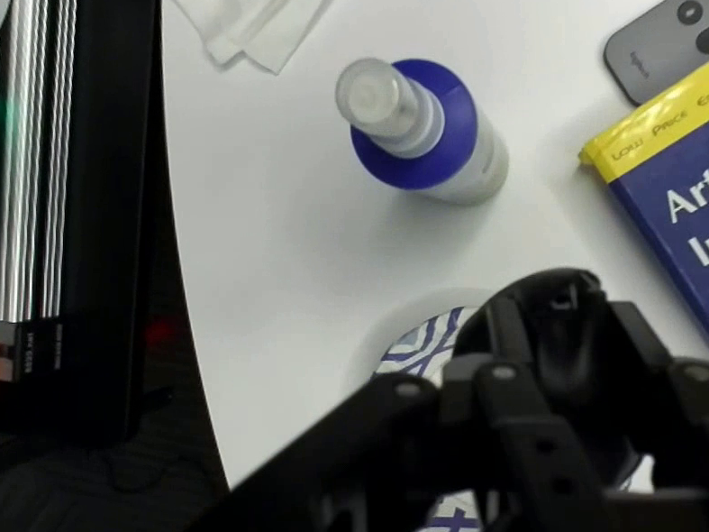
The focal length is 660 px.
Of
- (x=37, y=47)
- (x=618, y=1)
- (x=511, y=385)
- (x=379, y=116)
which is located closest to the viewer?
(x=511, y=385)

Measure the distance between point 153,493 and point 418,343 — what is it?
47.14 inches

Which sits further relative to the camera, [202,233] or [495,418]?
[202,233]

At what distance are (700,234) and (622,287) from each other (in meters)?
0.063

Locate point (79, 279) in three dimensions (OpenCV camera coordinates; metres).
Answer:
(-0.182, 0.009, 0.473)

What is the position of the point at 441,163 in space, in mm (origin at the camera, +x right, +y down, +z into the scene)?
(34, -39, 252)

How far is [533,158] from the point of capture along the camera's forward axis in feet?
1.233

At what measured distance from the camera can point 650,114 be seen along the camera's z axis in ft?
1.030

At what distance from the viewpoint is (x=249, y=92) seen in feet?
1.408

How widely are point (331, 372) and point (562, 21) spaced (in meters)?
0.253

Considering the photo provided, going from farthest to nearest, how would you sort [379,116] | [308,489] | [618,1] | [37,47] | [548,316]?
[37,47], [618,1], [379,116], [548,316], [308,489]

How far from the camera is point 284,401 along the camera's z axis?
43.4cm

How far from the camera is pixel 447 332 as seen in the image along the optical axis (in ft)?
1.205

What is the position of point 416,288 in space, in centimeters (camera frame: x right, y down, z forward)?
(3.8, 1.4, 40.2)

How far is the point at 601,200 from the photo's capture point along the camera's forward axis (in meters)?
0.366

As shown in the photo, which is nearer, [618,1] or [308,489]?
[308,489]

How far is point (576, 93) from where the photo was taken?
1.202 feet

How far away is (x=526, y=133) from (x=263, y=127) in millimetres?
165

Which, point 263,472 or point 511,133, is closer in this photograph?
point 263,472

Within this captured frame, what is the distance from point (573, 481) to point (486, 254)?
30.7 centimetres

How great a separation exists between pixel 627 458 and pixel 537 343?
3.4 centimetres

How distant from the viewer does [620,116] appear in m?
0.360

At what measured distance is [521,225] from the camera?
0.380m
